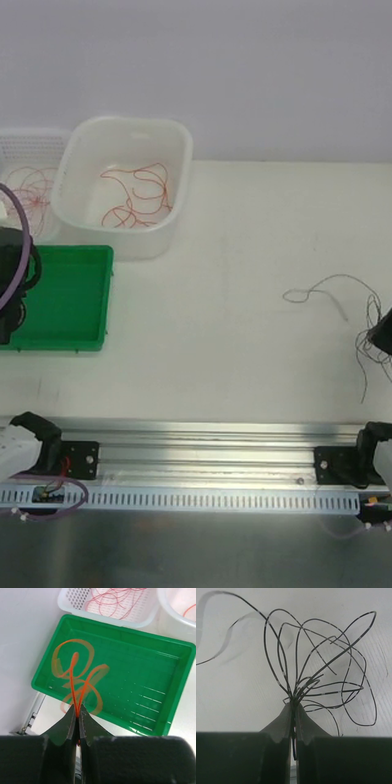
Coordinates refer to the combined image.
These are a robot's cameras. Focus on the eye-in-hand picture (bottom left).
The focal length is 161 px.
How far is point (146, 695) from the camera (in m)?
0.426
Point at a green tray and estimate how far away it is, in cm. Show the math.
Location: (144, 666)
Opposite edges: (47, 647), (181, 694)
Apparent size = √((181 - 47)² + (694 - 647)²) = 142 px
Actual size ≈ 37.5 cm
Depth = focal length × actual size / apparent size = 161 × 37.5 / 142 = 42.5 cm
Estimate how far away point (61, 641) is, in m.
0.518
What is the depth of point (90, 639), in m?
0.515
